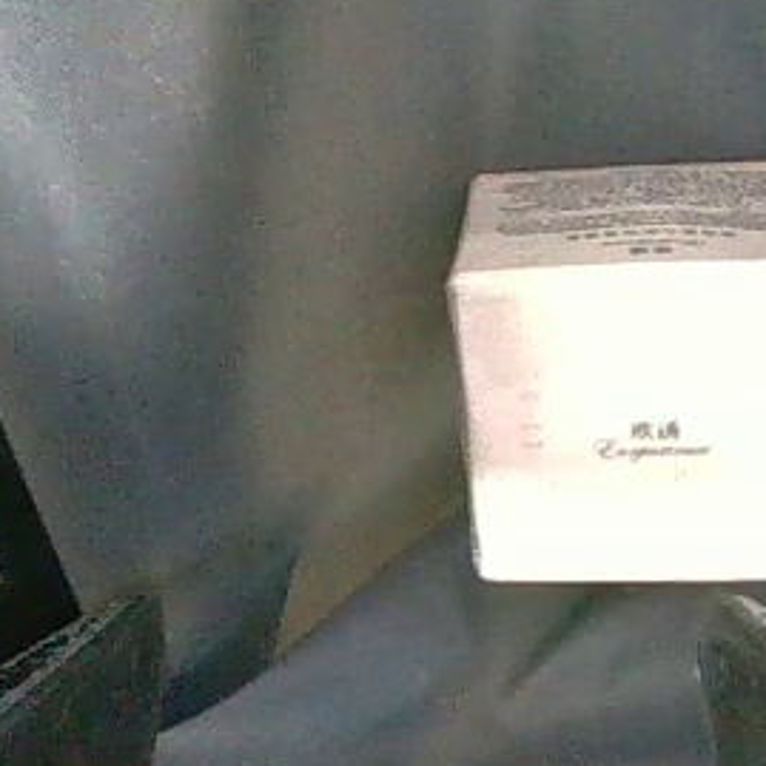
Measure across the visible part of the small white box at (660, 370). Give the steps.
Actual size ≈ 6.6 cm
Endpoints: (653, 167), (668, 583)
Size in pixels = √((668 − 653)² + (583 − 167)²) = 416 px
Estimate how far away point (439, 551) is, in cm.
20.3
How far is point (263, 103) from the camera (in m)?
0.150
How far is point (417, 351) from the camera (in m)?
0.200
